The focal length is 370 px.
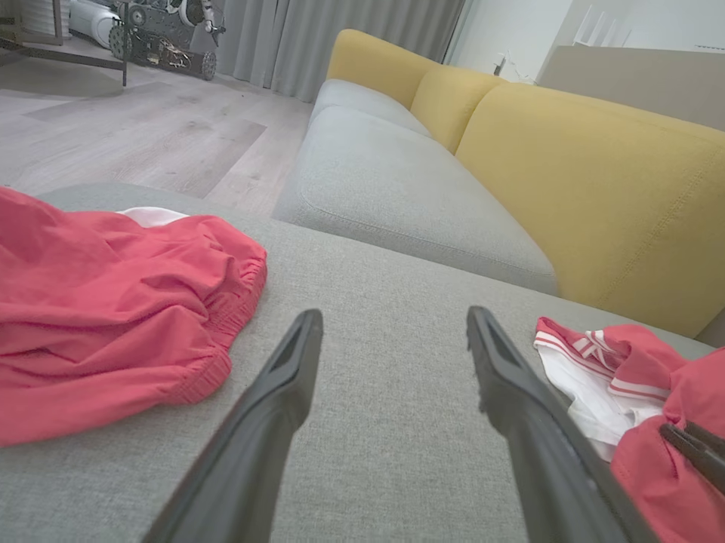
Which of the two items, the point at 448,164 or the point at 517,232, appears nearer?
the point at 517,232

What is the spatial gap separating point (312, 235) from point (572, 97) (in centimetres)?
95.6

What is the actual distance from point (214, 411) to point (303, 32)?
12.124ft

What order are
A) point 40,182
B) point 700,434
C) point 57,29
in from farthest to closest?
1. point 57,29
2. point 40,182
3. point 700,434

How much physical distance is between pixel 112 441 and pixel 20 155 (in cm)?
136.2

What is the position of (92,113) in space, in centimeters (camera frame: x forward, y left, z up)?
(157.9, 109.9, 64.6)

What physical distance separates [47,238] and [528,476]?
0.291m

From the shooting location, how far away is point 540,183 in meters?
0.928

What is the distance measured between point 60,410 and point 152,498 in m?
0.056

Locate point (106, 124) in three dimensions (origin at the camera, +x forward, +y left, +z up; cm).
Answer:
(152.0, 100.1, 57.7)

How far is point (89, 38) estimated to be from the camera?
2735 mm

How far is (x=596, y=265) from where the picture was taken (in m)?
0.683

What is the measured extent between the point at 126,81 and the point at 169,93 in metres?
0.226

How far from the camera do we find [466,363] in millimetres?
293

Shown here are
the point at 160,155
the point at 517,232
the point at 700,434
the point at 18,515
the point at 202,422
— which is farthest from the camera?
the point at 160,155

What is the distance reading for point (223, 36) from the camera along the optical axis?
3.198 m

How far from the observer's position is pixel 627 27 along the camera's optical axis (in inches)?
60.31

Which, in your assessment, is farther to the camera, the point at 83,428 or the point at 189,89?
the point at 189,89

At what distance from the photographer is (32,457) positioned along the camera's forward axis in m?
0.164

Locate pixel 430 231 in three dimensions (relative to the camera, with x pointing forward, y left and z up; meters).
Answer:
(0.646, -0.119, 0.071)

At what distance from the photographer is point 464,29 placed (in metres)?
2.929

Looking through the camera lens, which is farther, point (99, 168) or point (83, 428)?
point (99, 168)

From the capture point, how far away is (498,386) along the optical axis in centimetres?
7.6
